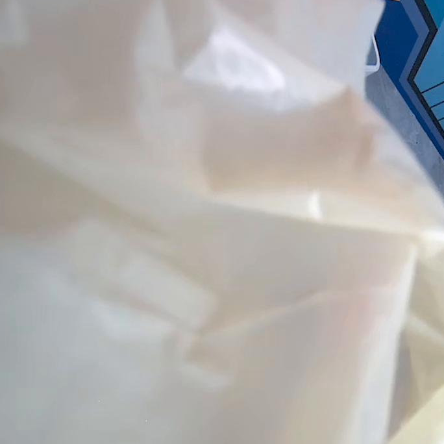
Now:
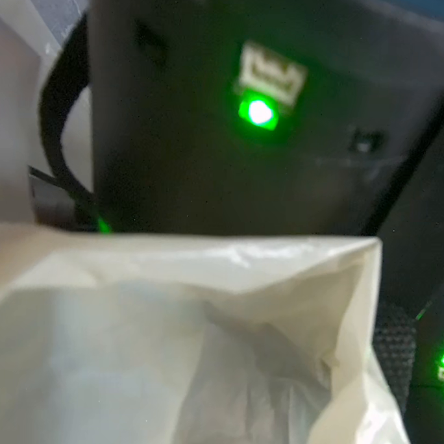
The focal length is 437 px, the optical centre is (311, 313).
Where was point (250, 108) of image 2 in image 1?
moved
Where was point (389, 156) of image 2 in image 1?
moved
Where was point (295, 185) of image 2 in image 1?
moved
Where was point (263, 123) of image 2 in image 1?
moved
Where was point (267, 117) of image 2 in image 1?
moved
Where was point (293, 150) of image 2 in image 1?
moved
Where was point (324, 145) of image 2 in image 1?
moved
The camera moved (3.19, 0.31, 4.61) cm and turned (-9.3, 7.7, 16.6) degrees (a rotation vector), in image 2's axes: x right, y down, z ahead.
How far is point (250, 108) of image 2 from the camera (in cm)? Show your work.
Same point in image 1: it moved, so can't triangulate
Depth by eye: about 5.5 cm
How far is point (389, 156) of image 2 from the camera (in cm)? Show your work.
Same point in image 1: it moved, so can't triangulate
Depth by eye: about 6.3 cm
